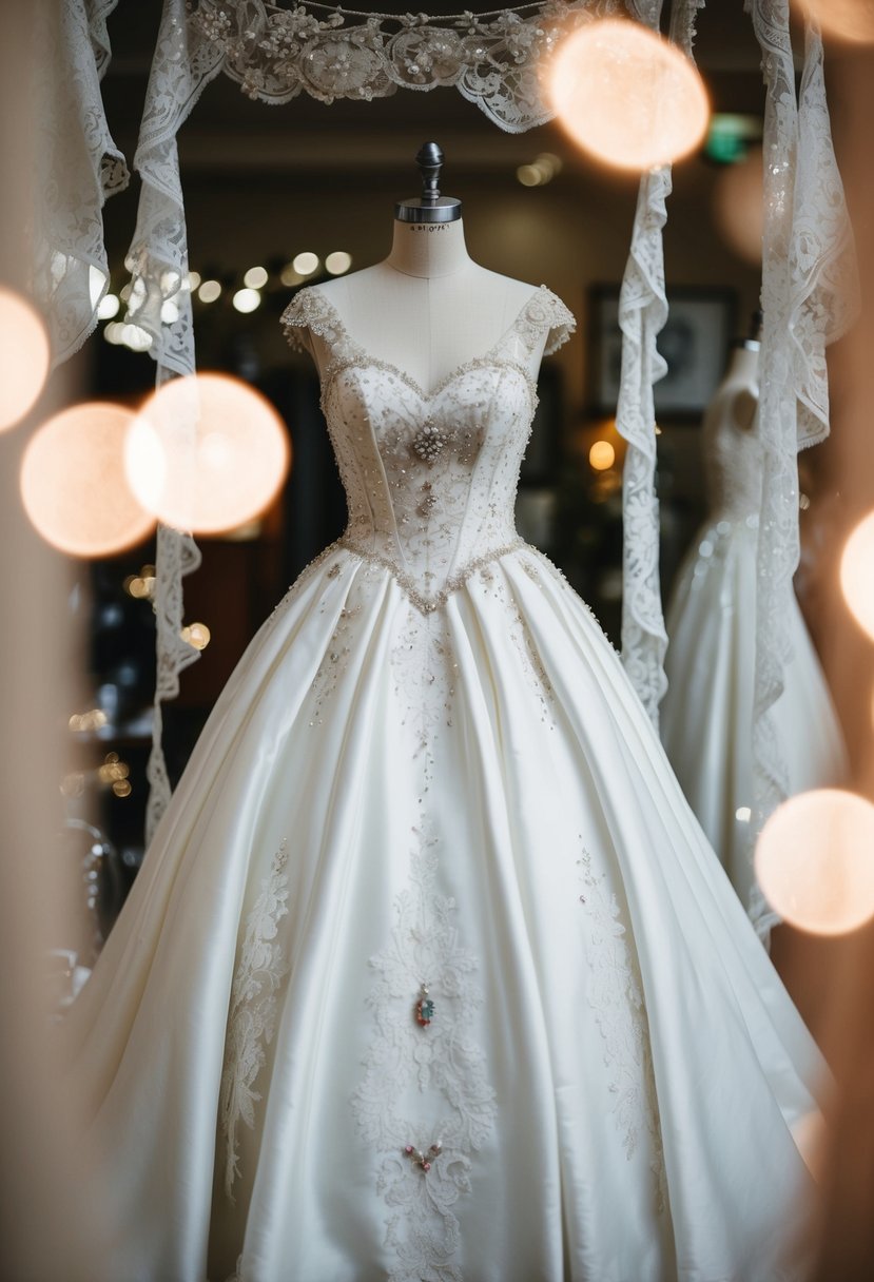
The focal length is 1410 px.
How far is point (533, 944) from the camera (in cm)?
198.2
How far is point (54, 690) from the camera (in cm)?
154.6
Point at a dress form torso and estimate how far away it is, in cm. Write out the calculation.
Pixel: (426, 304)
Opposite edges: (336, 309), (536, 291)
Size in the image = sqrt((536 - 336)^2 + (309 - 291)^2) = 201 px
True size: about 32.9 cm
Depth = focal length * true size / size in the image = 1410 * 32.9 / 201 = 230.8 cm
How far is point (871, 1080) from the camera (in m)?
1.643
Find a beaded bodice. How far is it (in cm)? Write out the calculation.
Pixel: (431, 443)
Opposite edges: (426, 604), (431, 389)
Size in the image = sqrt((431 - 426)^2 + (604 - 389)^2) = 215 px
True size: about 34.5 cm
Depth = focal length * true size / size in the image = 1410 * 34.5 / 215 = 226.3 cm
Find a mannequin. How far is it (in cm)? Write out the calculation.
Pixel: (733, 646)
Opposite edges: (754, 318), (764, 933)
Size in the image = sqrt((764 - 754)^2 + (933 - 318)^2) = 615 px
True size: about 129.8 cm
Depth = focal length * true size / size in the image = 1410 * 129.8 / 615 = 297.6 cm
